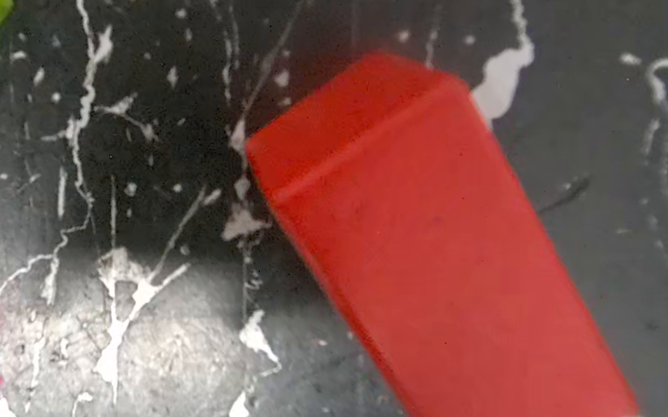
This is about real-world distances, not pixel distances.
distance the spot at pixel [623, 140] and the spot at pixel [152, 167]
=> That's roughly 84 millimeters.
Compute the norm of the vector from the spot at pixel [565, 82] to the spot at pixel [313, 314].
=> 59 millimeters or so.
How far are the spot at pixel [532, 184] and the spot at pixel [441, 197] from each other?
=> About 43 millimeters, straight-line.
